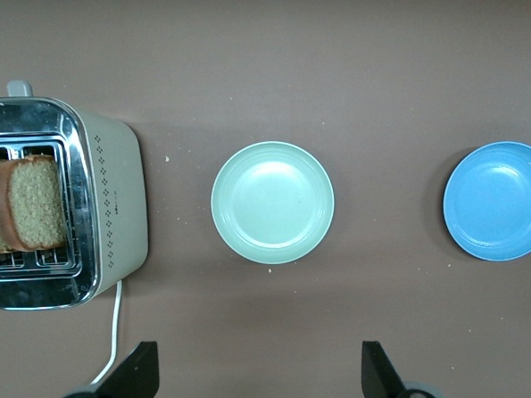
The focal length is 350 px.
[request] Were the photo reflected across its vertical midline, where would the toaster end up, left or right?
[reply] Right
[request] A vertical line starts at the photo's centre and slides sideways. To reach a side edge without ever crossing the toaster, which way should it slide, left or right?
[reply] Right
